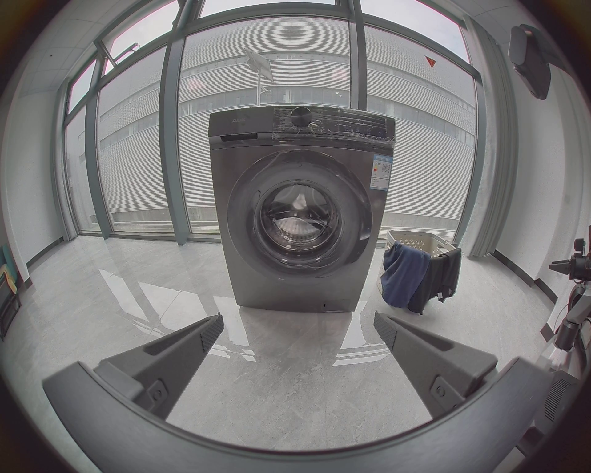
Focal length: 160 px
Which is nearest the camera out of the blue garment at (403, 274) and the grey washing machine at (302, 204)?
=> the grey washing machine
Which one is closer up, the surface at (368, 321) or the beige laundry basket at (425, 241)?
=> the surface at (368, 321)
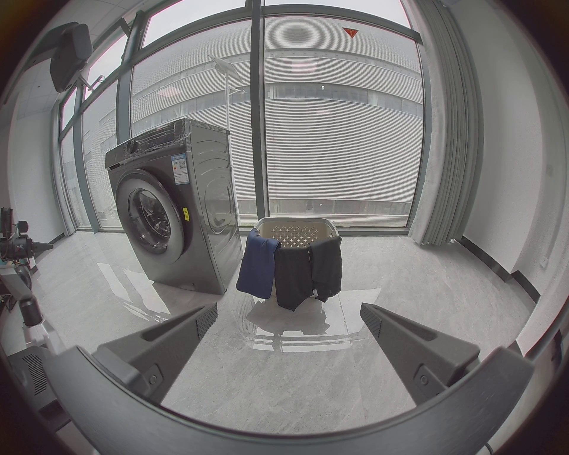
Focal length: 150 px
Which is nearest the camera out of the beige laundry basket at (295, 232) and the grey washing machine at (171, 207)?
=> the grey washing machine
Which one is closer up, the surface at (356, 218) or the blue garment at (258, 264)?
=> the blue garment at (258, 264)
